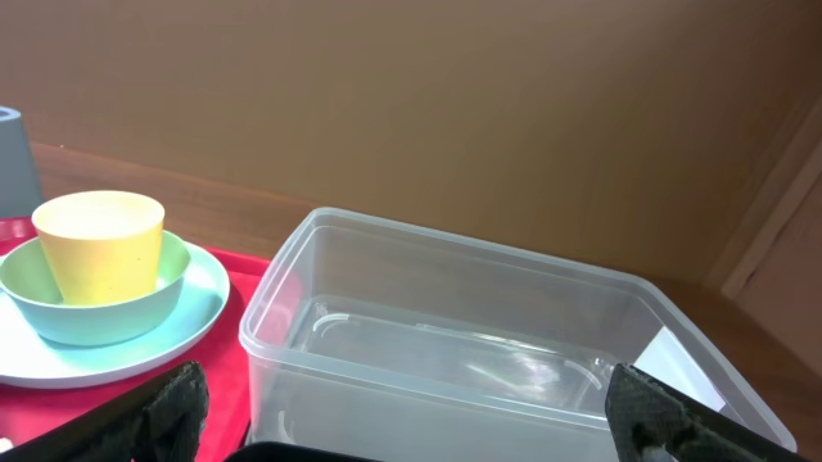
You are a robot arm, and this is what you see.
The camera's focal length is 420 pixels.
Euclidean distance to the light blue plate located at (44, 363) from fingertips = 304 mm.
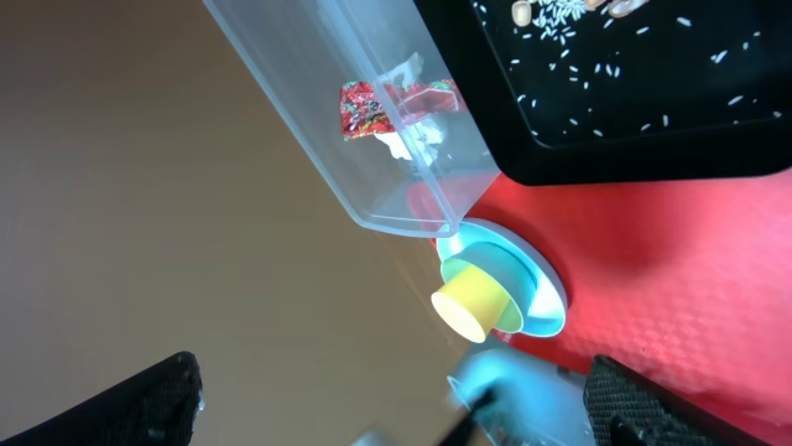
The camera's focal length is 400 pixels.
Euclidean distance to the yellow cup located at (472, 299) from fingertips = 353 mm.
